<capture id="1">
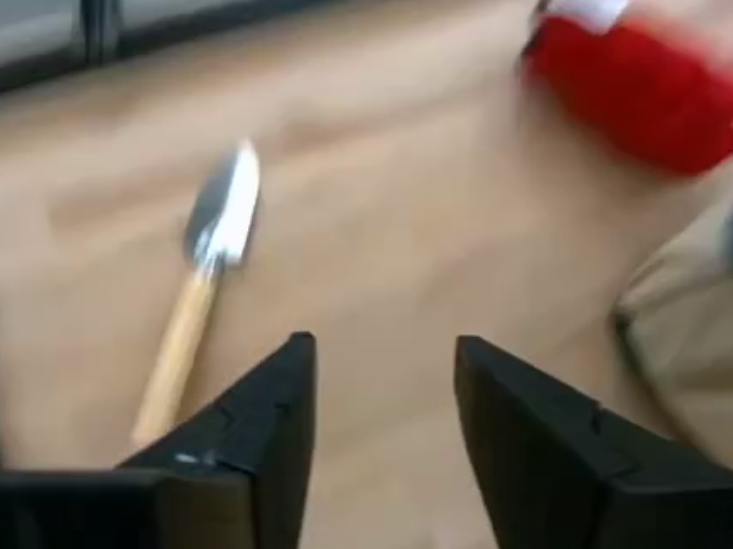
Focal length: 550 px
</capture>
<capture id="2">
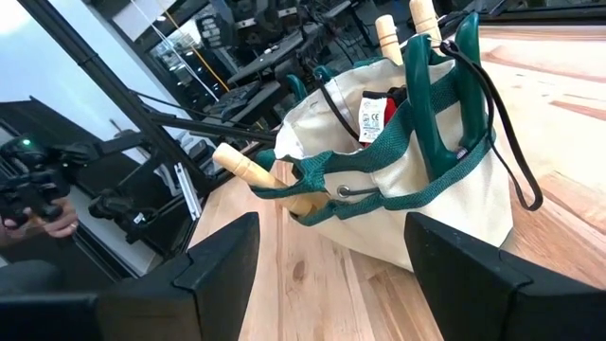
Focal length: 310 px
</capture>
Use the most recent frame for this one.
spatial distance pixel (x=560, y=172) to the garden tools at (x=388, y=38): 19 centimeters
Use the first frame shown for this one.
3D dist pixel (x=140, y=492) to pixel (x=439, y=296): 29 centimeters
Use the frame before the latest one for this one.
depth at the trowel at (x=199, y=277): 30 centimeters
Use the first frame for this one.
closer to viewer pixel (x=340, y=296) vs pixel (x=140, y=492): pixel (x=140, y=492)
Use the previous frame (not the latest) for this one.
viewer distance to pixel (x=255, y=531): 6 centimeters
